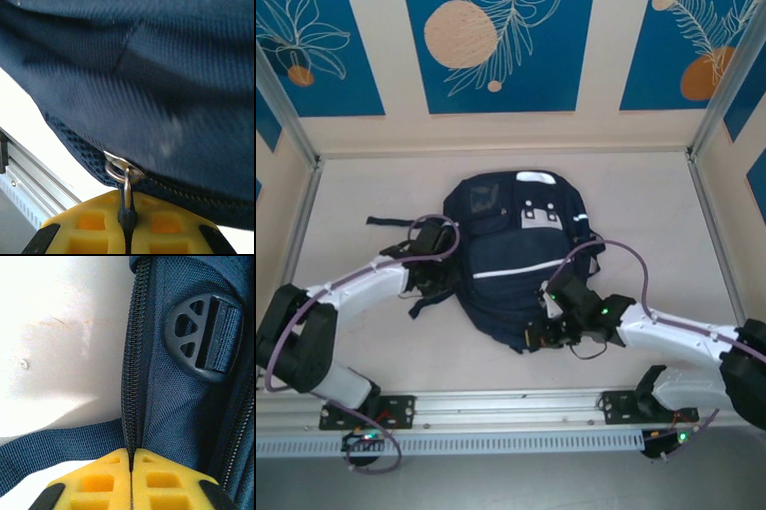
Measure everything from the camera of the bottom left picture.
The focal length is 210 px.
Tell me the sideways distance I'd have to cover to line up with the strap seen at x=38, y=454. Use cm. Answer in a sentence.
Centering the tool tip on the strap seen at x=38, y=454 calls for a sideways translation of 5.0 cm to the left.
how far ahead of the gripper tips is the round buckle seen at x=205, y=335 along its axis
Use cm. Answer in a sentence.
Only counting the approach direction, the round buckle seen at x=205, y=335 is forward of the fingertip plane by 4.3 cm.
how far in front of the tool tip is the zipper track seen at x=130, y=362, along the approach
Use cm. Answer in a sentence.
The approach depth from the fingertips to the zipper track seen at x=130, y=362 is about 1.7 cm.
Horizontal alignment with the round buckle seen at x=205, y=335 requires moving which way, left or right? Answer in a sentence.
From the hand's current position, the round buckle seen at x=205, y=335 is to the right.
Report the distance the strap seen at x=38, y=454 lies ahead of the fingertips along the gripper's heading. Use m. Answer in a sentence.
Looking down the gripper's axis, the fingertips are behind the strap seen at x=38, y=454 by 0.013 m.
